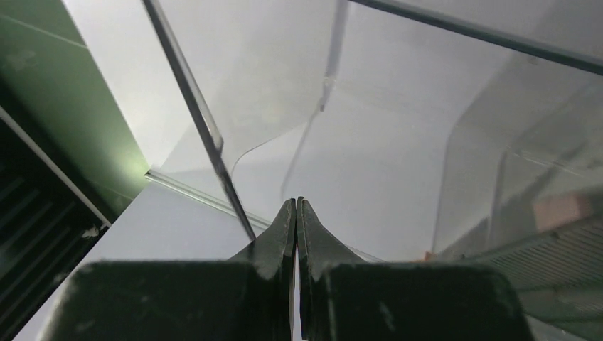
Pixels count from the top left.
What's the depth to pixel 497,50? Reply in plain English.
Roughly 36.8 cm from the viewpoint.
closer to camera: pixel 141,106 or pixel 589,35? Reply in plain English.
Pixel 589,35 is closer.
From this vantage point, how far off is pixel 405,173? Reply in plain English.
It's roughly 59.9 cm from the lens.
Could you check which is nearer to the camera, pixel 109,182 or pixel 487,46? Reply in plain English.
pixel 487,46
Depth estimate for pixel 143,229, please. Reply in plain English.
99.0 cm, roughly.
So how far is pixel 143,229 from pixel 141,106? Reply in plain English.
Straight line: 41.5 cm.
